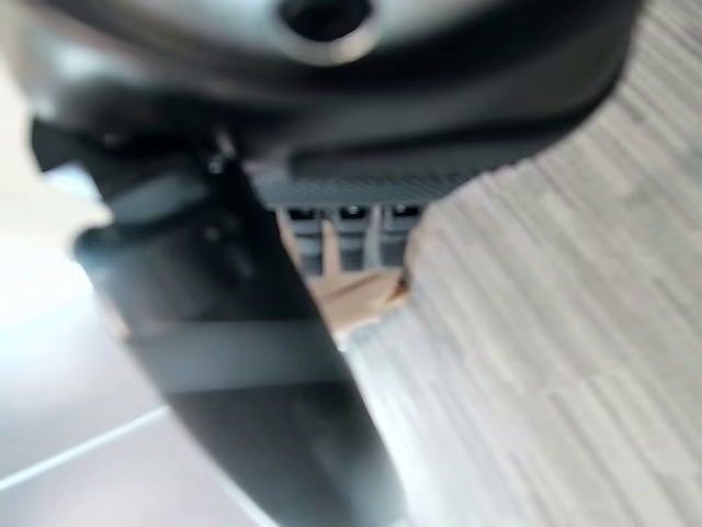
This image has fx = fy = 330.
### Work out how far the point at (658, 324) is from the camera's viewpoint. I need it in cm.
62.3

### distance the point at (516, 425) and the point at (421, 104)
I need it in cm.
128.3

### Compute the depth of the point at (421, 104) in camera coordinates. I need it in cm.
6.1

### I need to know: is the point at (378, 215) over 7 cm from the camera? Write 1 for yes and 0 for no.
1

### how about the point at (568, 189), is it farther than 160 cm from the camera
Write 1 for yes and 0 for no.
0

